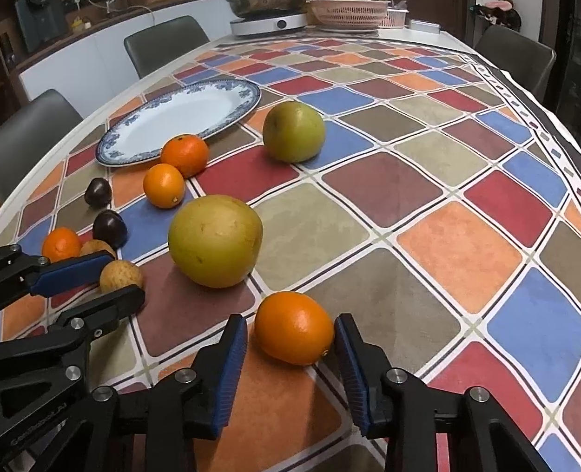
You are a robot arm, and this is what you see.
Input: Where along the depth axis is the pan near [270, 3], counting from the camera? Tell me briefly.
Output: Looks like 62 centimeters.
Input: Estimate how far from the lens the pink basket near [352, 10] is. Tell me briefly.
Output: Roughly 57 centimeters.
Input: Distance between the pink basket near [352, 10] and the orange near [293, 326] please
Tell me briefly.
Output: Best guess: 80 centimeters.
